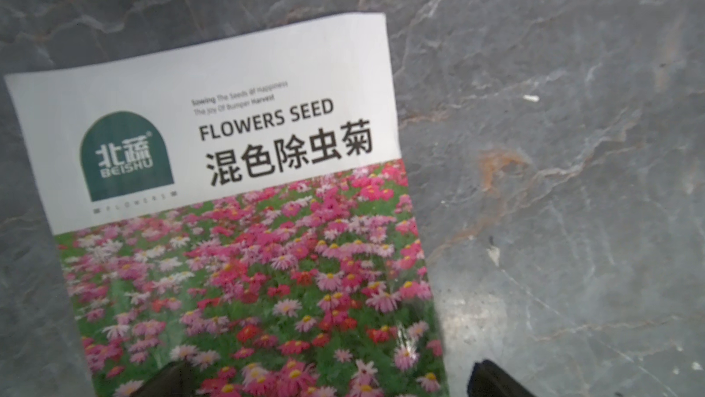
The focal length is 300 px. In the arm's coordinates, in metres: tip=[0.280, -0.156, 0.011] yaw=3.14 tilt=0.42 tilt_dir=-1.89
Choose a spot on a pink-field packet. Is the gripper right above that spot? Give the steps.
Pink-field packet: at (217, 164)
Going straight down, the gripper lands at: (326, 364)
Gap right in the picture ≈ -0.034 m
Gap up in the picture ≈ 0.062 m
Picture right, in the arm's axes = (cos(yaw), sin(yaw)) = (cos(3.14), sin(3.14)) = (-1.000, 0.002)
Picture up, in the arm's axes = (-sin(yaw), cos(yaw)) = (-0.002, -1.000)
Move = gap right × picture right + gap up × picture up = -0.034 × (-1.000, 0.002) + 0.062 × (-0.002, -1.000) = (0.034, -0.062) m
Goal = tip + move = (0.280, -0.156) + (0.034, -0.062) = (0.314, -0.218) m
Distance to move = √(0.034² + (-0.062)²) = 0.071 m
Lined up (within 0.02 m)? 0.071 ≥ 0.02, so no
